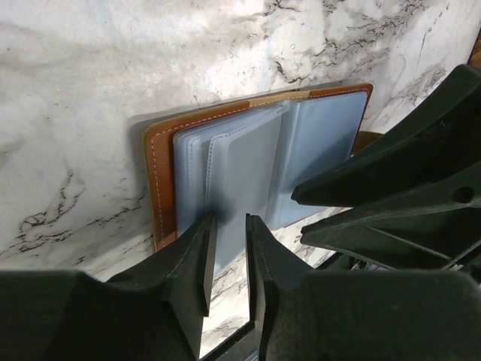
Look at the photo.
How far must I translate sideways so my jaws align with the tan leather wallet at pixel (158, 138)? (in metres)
Best guess: 0.027 m to the left.
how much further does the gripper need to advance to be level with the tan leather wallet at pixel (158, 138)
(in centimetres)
Approximately 0.8 cm.
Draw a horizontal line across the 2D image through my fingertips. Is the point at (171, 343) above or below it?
The point at (171, 343) appears below the fingertips in the 2D image.
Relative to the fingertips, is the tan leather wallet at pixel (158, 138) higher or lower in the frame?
The tan leather wallet at pixel (158, 138) is higher in the frame.
